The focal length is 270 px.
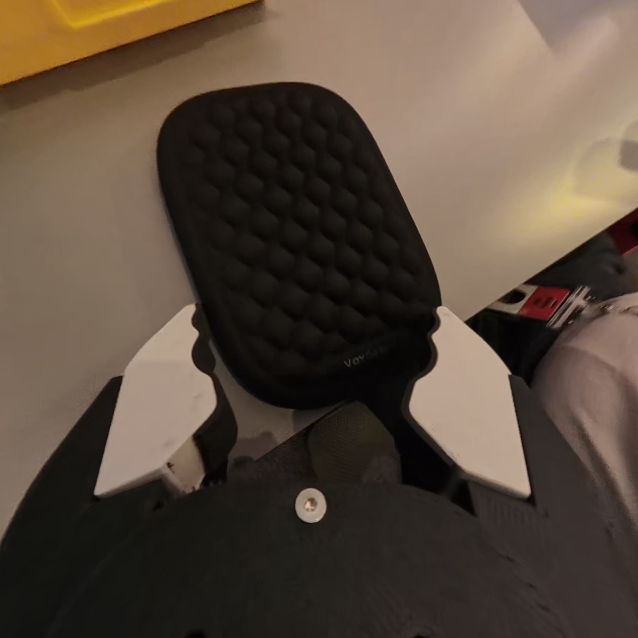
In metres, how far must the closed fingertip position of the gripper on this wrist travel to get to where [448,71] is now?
0.218

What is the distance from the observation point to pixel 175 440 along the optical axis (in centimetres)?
6.5

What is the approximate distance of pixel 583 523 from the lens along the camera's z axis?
2.00 inches

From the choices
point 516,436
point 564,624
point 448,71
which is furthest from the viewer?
point 448,71

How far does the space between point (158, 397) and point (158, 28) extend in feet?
0.711

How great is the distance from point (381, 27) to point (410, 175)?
0.412ft

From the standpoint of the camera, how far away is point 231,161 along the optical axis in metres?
0.140

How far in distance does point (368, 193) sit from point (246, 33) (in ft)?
0.473

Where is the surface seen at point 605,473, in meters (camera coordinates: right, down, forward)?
(0.220, 0.119, 0.206)

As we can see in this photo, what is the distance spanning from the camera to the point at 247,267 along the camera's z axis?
5.24 inches

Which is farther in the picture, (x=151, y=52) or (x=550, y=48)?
(x=550, y=48)

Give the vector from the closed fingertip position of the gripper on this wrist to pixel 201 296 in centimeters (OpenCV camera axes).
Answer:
(-5.9, -0.2, -1.0)

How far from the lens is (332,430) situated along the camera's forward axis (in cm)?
14.2

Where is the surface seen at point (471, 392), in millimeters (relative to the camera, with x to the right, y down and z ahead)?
(44, 21, 77)

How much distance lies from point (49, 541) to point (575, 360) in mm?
364

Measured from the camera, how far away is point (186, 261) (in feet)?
0.446

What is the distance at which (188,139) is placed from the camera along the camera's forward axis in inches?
5.46

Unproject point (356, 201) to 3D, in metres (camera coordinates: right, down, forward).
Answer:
(0.021, -0.065, 0.149)

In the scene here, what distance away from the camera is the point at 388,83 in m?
0.194

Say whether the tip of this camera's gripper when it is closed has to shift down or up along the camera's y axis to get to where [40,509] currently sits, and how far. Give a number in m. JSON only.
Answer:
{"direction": "down", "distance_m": 0.047}

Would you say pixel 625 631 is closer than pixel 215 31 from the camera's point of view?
Yes

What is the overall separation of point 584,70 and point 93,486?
0.425 metres

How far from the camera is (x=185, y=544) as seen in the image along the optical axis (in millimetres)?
45

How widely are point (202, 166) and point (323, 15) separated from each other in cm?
16.5

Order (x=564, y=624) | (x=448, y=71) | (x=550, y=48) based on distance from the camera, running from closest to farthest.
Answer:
1. (x=564, y=624)
2. (x=448, y=71)
3. (x=550, y=48)

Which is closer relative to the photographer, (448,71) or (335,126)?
(335,126)

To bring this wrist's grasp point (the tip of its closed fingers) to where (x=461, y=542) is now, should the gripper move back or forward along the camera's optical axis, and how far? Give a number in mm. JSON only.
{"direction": "back", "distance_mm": 99}
